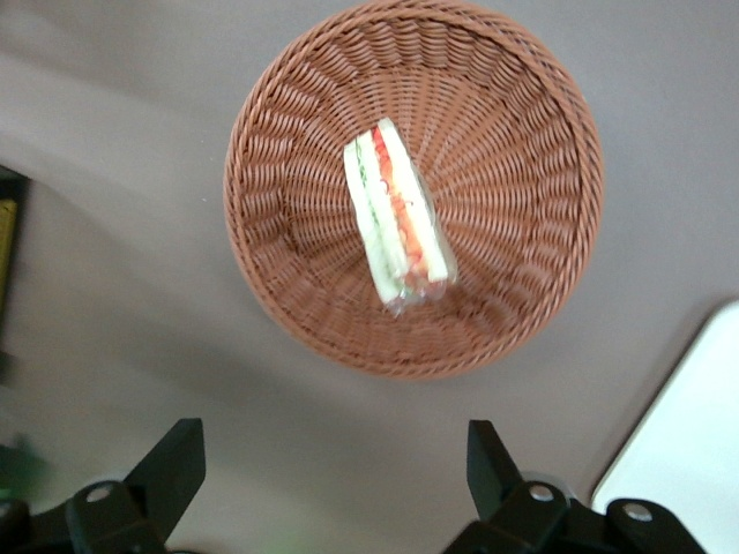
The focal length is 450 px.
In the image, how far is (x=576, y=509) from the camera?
10.5 centimetres

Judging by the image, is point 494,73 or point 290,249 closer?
point 494,73

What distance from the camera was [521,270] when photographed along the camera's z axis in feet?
1.262

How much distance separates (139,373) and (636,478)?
20.77 inches

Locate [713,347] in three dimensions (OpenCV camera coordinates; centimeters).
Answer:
(30.6, 5.8, 40.0)

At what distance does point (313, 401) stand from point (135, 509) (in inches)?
14.62

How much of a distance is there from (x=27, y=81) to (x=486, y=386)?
20.16 inches

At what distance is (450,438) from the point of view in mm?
460

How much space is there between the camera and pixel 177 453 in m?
0.126

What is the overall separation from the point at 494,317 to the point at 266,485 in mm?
323

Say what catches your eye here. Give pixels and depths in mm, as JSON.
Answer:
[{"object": "sandwich", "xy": [395, 221], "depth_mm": 305}, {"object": "cream tray", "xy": [692, 438], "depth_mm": 427}, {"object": "round reddish-brown basket", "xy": [520, 173], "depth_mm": 366}]

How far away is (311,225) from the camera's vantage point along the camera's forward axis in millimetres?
400

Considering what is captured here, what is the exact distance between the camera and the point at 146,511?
11.1 centimetres

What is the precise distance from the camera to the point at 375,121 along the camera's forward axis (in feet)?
1.219

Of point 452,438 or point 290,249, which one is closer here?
point 290,249

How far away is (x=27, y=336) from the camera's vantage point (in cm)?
48.3

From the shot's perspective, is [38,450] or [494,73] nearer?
[494,73]

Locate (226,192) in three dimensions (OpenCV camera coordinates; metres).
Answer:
(-0.117, -0.073, 0.359)
